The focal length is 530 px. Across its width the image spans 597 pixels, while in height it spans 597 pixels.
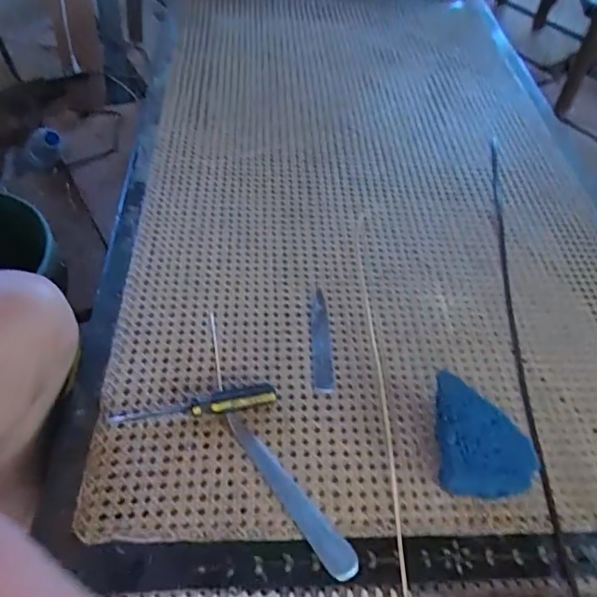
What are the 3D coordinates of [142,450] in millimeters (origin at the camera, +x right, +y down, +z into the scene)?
(-153, 150, 517)

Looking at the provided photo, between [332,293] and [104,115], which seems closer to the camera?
[332,293]

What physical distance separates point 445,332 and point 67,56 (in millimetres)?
1568

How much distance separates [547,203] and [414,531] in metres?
0.571

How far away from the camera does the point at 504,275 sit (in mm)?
706

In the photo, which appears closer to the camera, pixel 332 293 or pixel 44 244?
pixel 332 293

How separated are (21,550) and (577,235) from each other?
0.777m

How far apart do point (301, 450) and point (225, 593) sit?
144mm

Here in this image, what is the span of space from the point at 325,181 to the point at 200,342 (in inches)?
14.21

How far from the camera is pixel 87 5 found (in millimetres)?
1618

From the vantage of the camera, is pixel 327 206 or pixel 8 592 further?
pixel 327 206

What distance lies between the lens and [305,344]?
1.998 feet

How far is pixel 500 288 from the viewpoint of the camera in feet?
2.252

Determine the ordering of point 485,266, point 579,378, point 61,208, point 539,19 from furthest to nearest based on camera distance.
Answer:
point 539,19 > point 61,208 > point 485,266 > point 579,378

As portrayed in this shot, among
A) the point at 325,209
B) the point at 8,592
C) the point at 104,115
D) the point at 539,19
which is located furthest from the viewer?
the point at 539,19

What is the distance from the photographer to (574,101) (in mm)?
1635

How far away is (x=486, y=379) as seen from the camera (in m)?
0.599

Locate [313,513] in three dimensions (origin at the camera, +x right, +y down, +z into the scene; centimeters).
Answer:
(1.4, 20.1, 49.1)

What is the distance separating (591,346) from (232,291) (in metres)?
0.445

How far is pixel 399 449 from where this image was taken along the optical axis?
53.5cm

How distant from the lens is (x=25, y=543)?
28.2cm

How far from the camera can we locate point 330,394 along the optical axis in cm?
56.8

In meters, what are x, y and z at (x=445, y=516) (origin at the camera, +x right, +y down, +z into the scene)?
(0.140, 0.208, 0.501)
